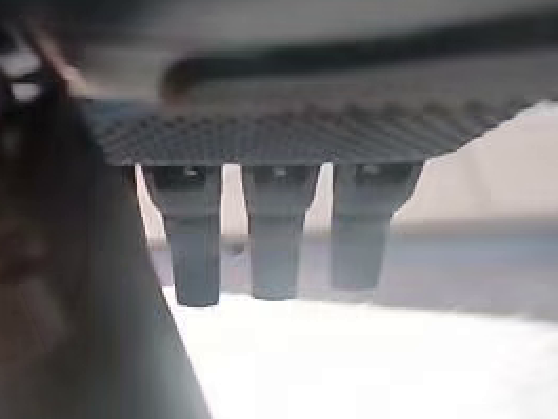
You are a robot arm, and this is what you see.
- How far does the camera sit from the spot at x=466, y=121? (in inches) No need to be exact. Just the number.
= 3
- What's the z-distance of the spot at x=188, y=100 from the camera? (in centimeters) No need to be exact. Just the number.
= 6
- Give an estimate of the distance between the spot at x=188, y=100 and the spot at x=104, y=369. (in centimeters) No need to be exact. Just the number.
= 3
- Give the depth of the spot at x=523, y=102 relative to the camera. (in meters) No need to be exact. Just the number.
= 0.07
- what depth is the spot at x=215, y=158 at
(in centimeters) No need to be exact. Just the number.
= 9
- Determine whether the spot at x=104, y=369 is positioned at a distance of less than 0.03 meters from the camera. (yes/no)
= No
